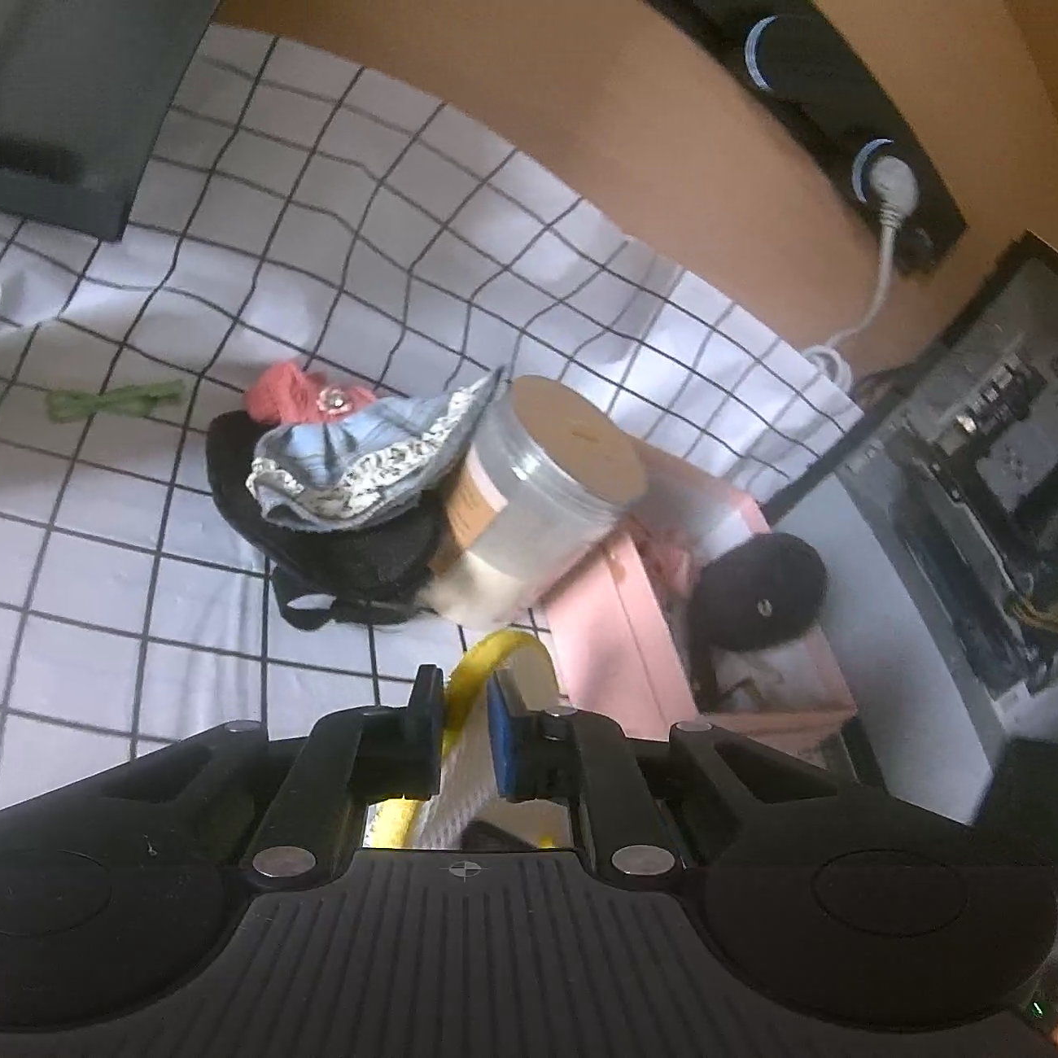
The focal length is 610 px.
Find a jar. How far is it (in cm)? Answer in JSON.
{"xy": [548, 475], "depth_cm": 22.5}
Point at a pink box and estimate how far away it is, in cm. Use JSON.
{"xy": [616, 655], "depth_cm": 27.2}
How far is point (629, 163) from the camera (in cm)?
32.6
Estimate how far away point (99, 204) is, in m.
0.172
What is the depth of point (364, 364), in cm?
32.4
